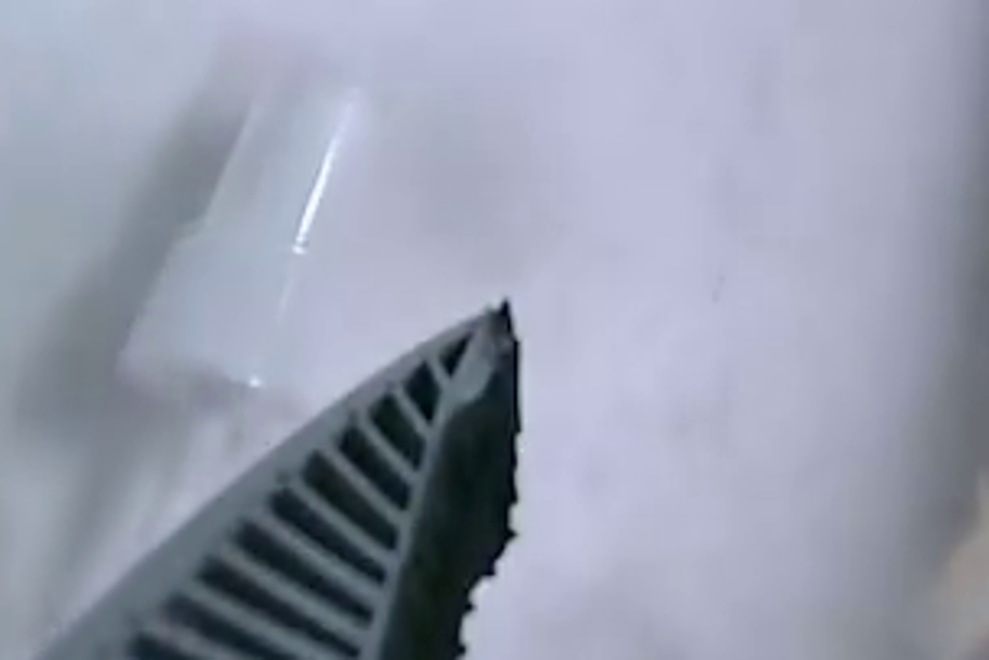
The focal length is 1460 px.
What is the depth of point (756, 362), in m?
0.20
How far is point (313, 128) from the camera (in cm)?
19.6
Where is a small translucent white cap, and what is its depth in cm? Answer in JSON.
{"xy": [213, 330], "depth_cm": 17.9}
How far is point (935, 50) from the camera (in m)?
0.23
